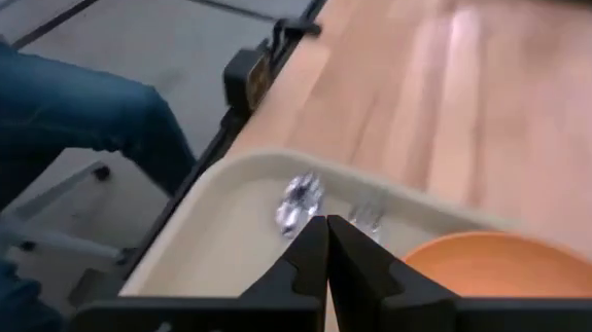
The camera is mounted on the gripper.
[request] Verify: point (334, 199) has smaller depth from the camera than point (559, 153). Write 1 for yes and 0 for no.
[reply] 1
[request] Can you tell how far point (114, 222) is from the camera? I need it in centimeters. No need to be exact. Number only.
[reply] 116
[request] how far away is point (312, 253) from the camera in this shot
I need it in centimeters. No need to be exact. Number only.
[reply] 8
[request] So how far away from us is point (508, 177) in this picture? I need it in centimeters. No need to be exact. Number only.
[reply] 32
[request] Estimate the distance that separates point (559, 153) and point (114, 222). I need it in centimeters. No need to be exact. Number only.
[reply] 124
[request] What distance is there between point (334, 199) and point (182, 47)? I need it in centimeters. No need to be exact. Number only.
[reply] 176
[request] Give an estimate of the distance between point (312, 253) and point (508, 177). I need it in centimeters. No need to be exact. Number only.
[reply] 31
